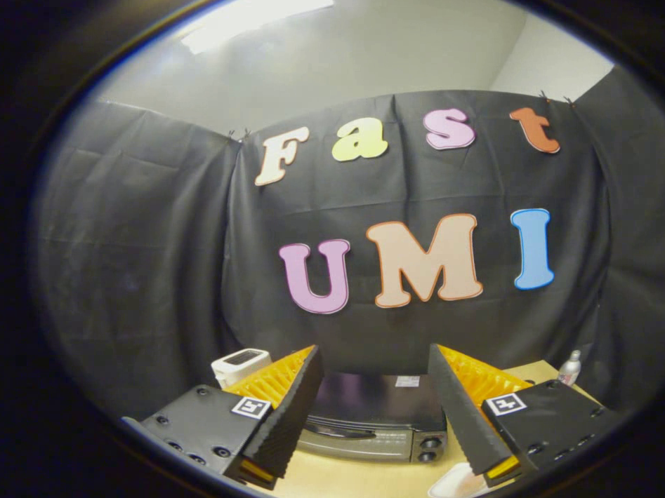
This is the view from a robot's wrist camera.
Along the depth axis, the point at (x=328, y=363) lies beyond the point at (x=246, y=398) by 701 mm.
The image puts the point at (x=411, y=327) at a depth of 659 mm.
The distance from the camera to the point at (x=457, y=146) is 661 mm.
